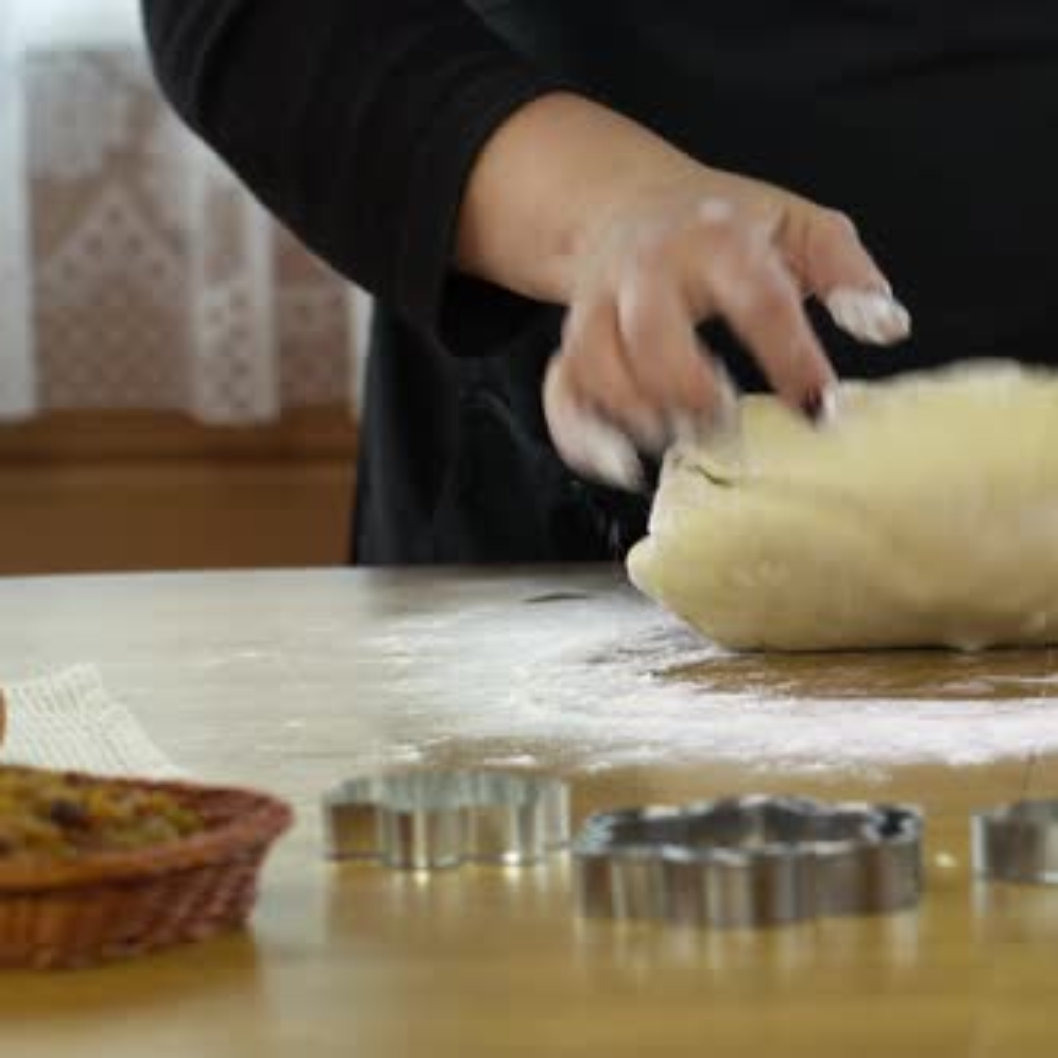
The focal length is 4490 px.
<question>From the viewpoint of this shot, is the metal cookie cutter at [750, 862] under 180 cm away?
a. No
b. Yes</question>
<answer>b.</answer>
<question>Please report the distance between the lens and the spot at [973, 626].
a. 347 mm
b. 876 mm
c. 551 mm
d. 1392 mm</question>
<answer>d.</answer>
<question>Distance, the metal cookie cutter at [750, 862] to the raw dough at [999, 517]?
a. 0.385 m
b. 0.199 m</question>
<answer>a.</answer>
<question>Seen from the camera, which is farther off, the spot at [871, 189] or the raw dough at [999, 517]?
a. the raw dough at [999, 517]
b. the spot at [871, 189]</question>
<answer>b.</answer>
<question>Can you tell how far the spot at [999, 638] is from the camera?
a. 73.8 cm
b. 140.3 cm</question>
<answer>b.</answer>
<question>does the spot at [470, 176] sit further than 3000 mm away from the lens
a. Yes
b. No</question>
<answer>b.</answer>
